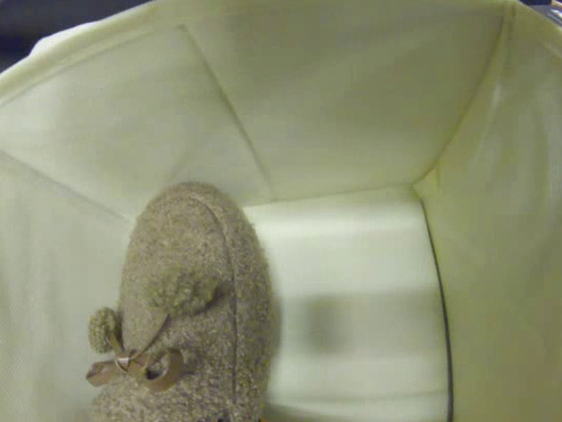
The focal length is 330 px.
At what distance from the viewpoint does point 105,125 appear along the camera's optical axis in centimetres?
11.7

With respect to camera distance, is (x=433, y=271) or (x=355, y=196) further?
(x=355, y=196)

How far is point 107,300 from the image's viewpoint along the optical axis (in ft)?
0.527

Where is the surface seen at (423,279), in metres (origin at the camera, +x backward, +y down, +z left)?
(-0.171, 0.040, -0.081)

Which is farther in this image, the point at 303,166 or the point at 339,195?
the point at 339,195

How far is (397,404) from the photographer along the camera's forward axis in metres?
0.135

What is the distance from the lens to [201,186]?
169 millimetres

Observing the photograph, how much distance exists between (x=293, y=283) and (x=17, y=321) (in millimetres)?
141

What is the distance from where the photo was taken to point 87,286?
148 millimetres

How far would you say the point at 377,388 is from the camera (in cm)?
14.1

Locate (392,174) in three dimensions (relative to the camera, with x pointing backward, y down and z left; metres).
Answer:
(-0.184, -0.026, -0.064)

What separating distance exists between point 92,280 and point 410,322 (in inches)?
6.78

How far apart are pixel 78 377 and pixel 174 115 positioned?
0.476 feet

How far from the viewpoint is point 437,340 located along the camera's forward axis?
0.151m

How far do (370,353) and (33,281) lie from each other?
0.554ft

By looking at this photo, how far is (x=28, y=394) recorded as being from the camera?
88 millimetres

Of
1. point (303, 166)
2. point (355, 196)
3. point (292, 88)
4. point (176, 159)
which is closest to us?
point (292, 88)
